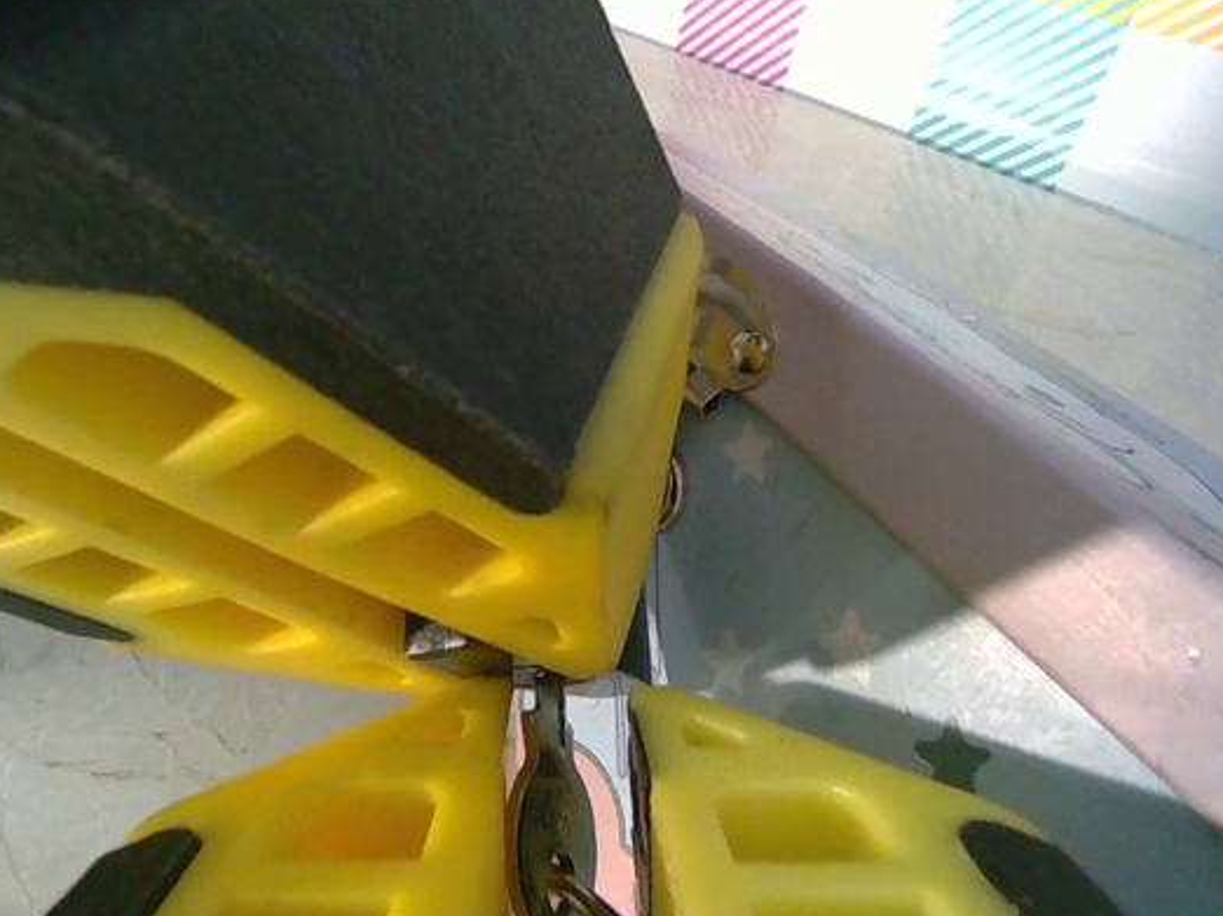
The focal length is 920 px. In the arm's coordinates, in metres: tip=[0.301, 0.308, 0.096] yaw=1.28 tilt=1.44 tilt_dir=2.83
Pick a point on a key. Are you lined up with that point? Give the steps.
Key: pixel (579, 851)
Going straight down, the gripper lands at: (577, 732)
Offset right in the picture ≈ 0.000 m
Offset up in the picture ≈ -0.011 m
Picture right, in the arm's axes = (cos(yaw), sin(yaw)) = (cos(1.28), sin(1.28)) = (0.287, 0.958)
Picture up, in the arm's axes = (-sin(yaw), cos(yaw)) = (-0.958, 0.287)
Move = offset right * picture right + offset up * picture up = 0.000 * (0.287, 0.958) + (-0.011) * (-0.958, 0.287) = (0.011, -0.003) m
Target = tip + move = (0.301, 0.308) + (0.011, -0.003) = (0.312, 0.305) m
Length of the move = sqrt(0.011^2 + (-0.003)^2) = 0.011 m
Lined up (within 0.02 m)? 0.011 < 0.02, so yes
